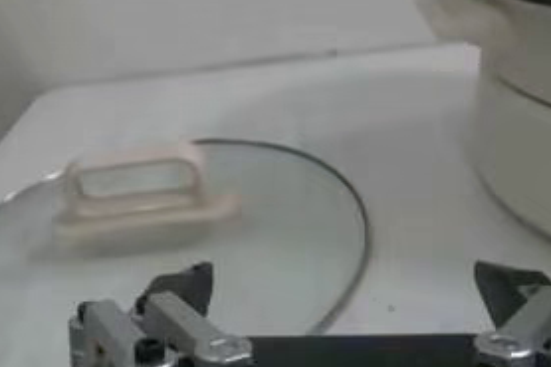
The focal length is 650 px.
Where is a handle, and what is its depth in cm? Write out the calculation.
Location: (96, 215)
Endpoints: (138, 150), (148, 227)
Span in the image = √((148 - 138)² + (227 - 150)²) = 78 px
Physical span ≈ 5.1 cm
Depth = focal length × physical span / span in the image = 650 × 5.1 / 78 = 42.5 cm
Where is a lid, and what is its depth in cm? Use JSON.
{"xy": [240, 205], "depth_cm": 46.1}
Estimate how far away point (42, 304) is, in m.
0.383
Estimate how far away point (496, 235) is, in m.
0.403
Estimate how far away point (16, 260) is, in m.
0.427
